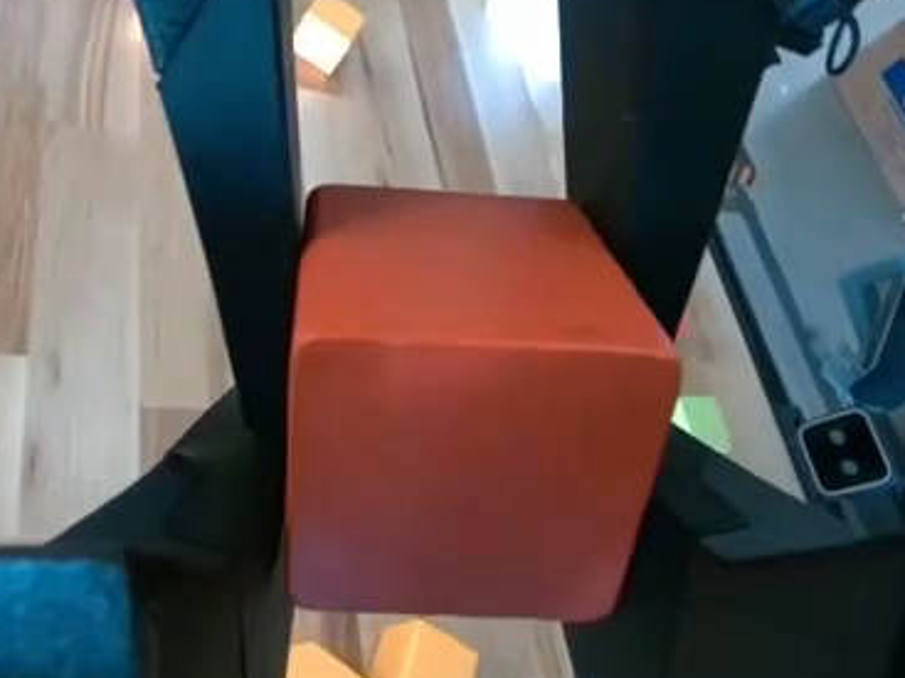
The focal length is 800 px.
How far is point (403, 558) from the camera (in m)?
0.071
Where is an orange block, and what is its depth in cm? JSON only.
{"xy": [484, 368], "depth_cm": 6.2}
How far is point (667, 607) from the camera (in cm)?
6.7
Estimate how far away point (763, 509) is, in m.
0.066
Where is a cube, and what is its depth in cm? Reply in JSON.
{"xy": [331, 23], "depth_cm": 46.6}
